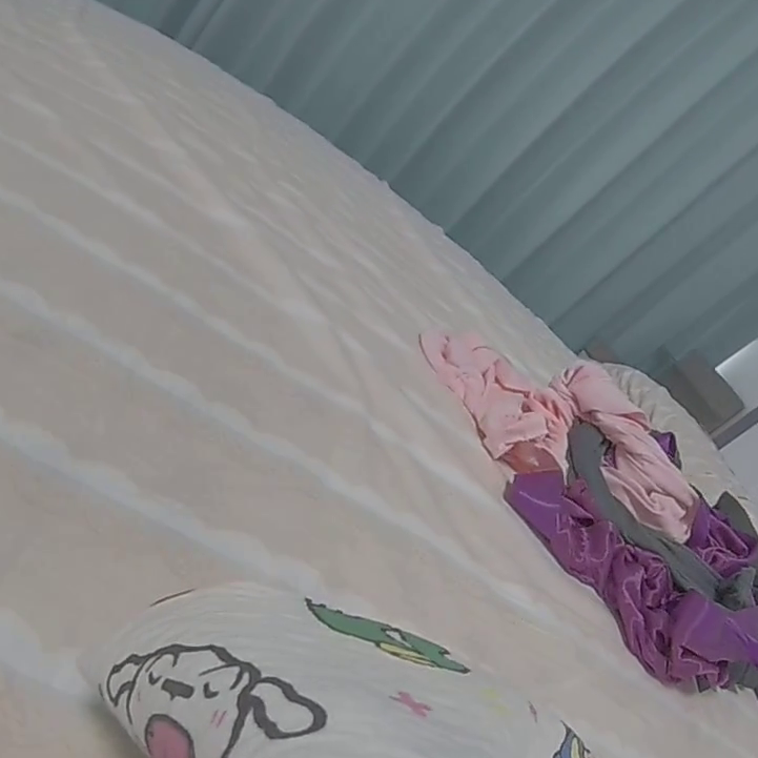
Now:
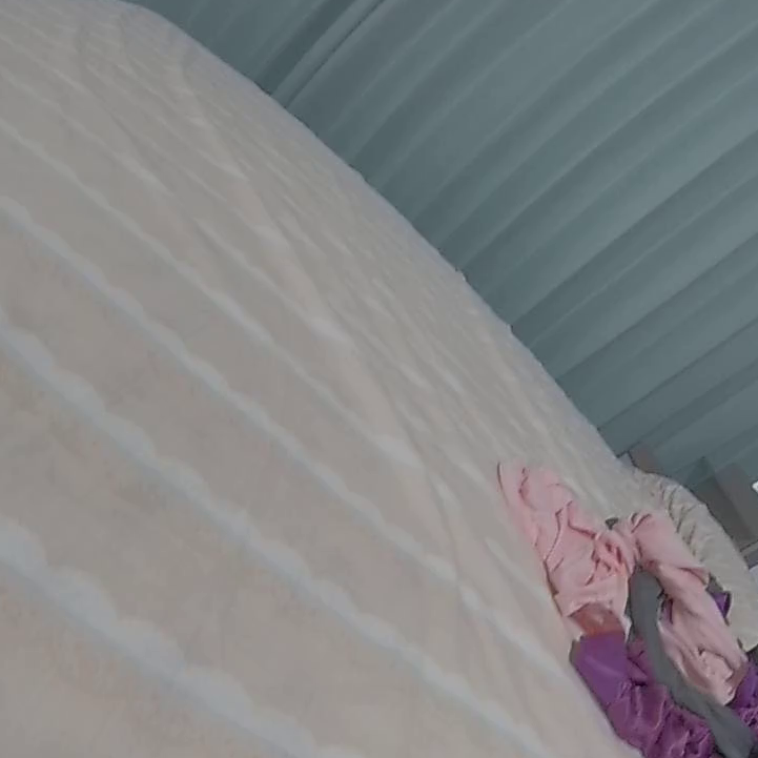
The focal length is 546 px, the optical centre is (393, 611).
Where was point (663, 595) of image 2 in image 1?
[605, 442]
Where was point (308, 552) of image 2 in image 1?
[199, 379]
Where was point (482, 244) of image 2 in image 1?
[406, 156]
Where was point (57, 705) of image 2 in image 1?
out of view
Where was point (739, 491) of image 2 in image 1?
[702, 376]
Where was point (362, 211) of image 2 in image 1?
[270, 130]
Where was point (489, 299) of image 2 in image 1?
[421, 210]
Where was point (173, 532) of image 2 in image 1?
[62, 360]
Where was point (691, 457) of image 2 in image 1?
[649, 348]
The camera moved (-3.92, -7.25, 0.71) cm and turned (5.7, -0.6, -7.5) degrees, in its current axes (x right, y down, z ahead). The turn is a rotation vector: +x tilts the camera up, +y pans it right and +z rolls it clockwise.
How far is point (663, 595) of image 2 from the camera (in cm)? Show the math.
Match in image 1: (605, 442)
Lens distortion: too large to triangulate
Depth by eye ≈ 52.6 cm
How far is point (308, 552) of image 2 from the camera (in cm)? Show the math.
Match in image 1: (199, 379)
Lens distortion: too large to triangulate
Depth by eye ≈ 25.2 cm
